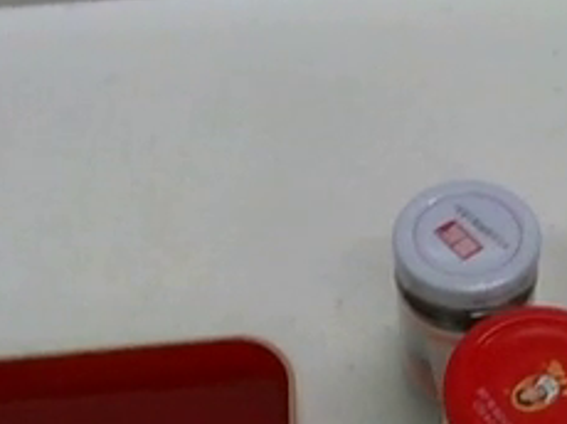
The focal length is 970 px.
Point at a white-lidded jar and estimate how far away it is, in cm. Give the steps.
Position in the image: (469, 240)
Opposite edges: (396, 295), (536, 282)
Apparent span = √((536 - 396)² + (295 - 282)²) = 141 px
True span ≈ 5.8 cm
Distance = focal length · true span / apparent span = 970 · 5.8 / 141 = 39.9 cm
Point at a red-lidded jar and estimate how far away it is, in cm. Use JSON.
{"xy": [546, 400], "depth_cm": 30.8}
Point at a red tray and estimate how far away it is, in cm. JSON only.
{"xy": [186, 420], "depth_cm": 46.4}
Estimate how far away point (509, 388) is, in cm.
31.1
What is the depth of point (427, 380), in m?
0.452
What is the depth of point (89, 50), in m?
0.620
